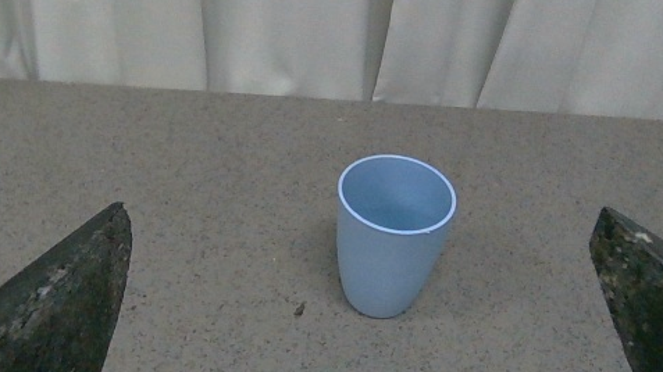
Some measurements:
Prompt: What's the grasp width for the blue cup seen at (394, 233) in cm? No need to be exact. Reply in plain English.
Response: The blue cup seen at (394, 233): about 7 cm.

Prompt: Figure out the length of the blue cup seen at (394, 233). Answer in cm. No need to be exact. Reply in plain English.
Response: I'd guess 12 cm.

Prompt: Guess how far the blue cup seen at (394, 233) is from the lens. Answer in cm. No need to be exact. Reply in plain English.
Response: 34 cm, roughly.

